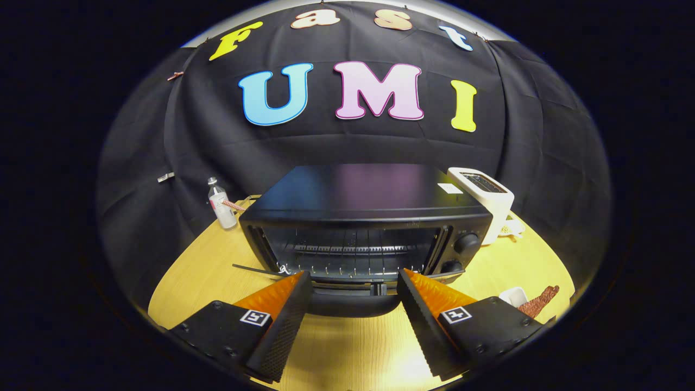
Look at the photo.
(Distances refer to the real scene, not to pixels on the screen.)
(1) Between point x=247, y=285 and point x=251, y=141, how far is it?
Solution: 58.8 cm.
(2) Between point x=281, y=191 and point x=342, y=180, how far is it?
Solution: 9.9 cm.
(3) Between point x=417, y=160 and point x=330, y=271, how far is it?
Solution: 61.4 cm.
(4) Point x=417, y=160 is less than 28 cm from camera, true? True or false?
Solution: False.
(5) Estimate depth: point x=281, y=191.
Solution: 25.3 cm.
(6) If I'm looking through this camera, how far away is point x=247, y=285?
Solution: 26.8 cm.
